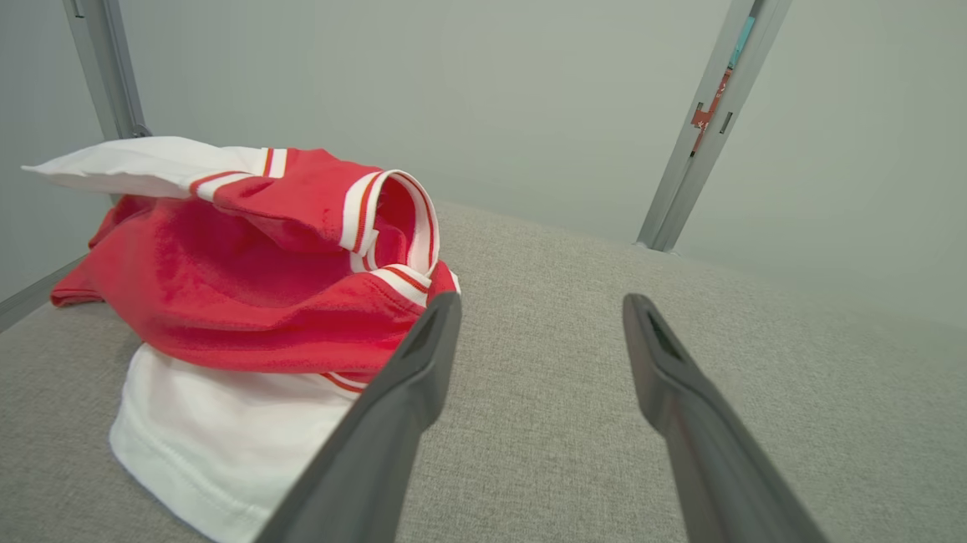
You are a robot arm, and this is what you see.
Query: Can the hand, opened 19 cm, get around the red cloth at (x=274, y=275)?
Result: yes
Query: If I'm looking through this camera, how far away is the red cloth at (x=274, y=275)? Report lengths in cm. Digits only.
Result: 21.8
